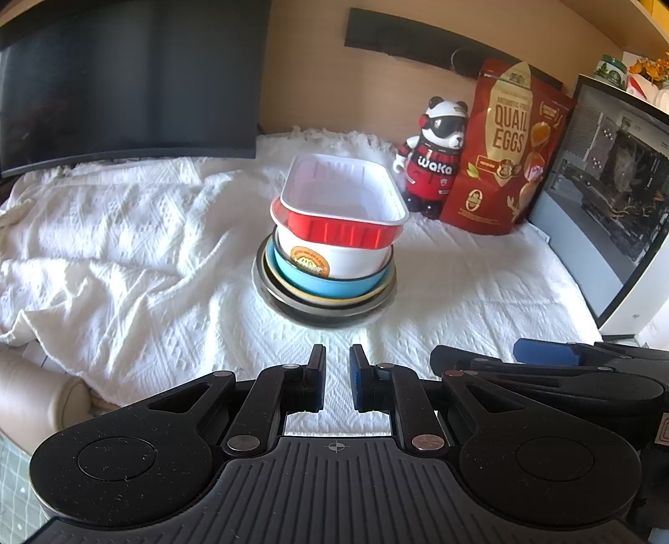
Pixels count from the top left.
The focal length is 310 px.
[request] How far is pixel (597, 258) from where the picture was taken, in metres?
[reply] 0.434 metres
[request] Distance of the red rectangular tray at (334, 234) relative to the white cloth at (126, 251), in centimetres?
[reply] 34.8 centimetres
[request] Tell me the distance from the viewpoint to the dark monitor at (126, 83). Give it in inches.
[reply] 15.6 inches
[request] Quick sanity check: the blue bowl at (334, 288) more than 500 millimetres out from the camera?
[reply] no
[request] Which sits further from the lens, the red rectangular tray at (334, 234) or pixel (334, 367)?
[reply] pixel (334, 367)
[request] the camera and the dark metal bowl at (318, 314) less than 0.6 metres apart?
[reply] yes
